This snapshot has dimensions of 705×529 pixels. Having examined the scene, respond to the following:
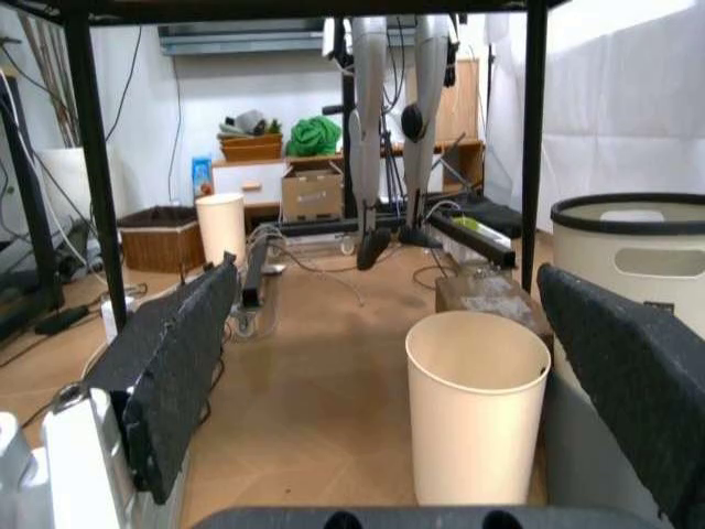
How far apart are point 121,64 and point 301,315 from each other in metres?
1.938

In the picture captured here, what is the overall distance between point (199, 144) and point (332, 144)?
3.062ft

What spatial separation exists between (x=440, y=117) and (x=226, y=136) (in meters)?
1.373

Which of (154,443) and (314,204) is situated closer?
(154,443)

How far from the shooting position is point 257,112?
2183 millimetres

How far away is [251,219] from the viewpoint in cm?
239.2

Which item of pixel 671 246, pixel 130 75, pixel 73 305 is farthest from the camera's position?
pixel 130 75

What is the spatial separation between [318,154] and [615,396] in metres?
2.246

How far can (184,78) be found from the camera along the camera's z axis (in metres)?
2.343

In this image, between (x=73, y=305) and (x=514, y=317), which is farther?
(x=73, y=305)

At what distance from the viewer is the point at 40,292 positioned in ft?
4.792

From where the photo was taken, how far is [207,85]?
93.34 inches

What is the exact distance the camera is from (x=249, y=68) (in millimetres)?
2380

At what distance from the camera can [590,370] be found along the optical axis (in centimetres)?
9.9

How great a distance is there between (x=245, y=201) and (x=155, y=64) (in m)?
0.917

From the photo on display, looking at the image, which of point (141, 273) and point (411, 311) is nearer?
point (411, 311)

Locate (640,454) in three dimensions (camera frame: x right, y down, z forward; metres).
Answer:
(0.070, 0.034, 0.085)

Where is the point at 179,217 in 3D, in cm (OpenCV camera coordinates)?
(-99.4, -21.9, 206.9)

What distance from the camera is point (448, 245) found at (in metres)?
1.801

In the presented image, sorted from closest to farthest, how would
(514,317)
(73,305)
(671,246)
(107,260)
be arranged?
1. (671,246)
2. (514,317)
3. (107,260)
4. (73,305)

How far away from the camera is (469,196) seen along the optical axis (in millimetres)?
2382

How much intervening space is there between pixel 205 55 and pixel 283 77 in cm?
51.3

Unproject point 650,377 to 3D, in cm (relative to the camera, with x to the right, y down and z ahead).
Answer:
(6.7, 1.8, 7.9)
